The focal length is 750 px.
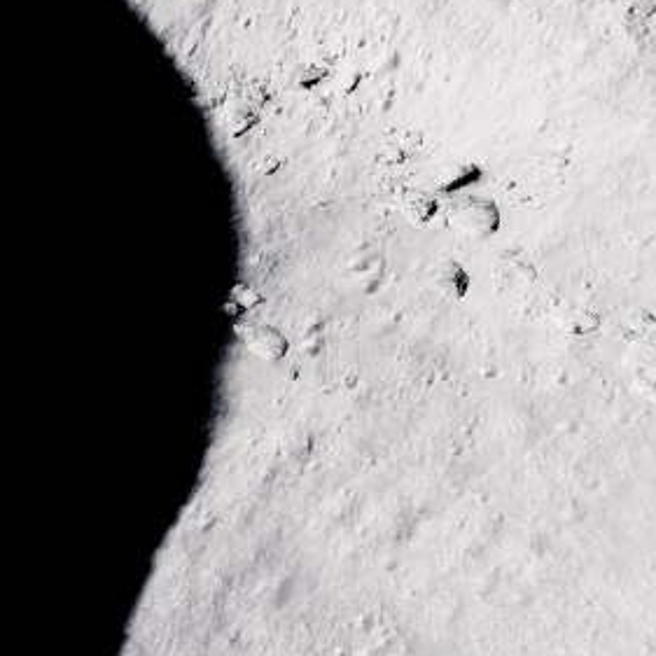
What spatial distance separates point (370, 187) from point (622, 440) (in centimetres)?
1329

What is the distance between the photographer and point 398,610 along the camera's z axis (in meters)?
12.6

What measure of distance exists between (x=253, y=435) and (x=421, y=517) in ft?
14.0

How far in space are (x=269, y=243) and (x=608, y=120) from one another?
41.4 ft

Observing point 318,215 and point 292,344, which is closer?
point 292,344

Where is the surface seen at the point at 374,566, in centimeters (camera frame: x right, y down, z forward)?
(75, 394, 1342)

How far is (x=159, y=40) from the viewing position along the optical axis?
3252 cm

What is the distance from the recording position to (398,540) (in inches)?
548

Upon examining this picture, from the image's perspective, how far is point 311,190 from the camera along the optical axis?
26.2 m

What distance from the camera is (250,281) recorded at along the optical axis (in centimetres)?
2227

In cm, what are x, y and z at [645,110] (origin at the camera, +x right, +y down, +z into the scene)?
(1104, -770, 2598)

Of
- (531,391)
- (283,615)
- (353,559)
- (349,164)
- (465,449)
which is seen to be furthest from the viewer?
(349,164)

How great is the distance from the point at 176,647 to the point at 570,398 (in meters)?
9.49

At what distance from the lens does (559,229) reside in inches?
879

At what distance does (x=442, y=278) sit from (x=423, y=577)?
9.99 m

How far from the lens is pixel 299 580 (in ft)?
43.6

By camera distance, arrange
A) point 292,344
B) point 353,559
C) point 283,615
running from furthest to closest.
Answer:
point 292,344 → point 353,559 → point 283,615

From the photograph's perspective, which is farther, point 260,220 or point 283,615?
point 260,220

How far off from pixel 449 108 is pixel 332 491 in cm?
1781

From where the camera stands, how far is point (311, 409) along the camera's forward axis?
17.5m

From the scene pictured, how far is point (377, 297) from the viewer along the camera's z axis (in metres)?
21.0

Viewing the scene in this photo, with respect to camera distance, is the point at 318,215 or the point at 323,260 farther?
the point at 318,215

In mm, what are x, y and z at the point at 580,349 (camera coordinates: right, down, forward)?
(5889, 366, 18188)
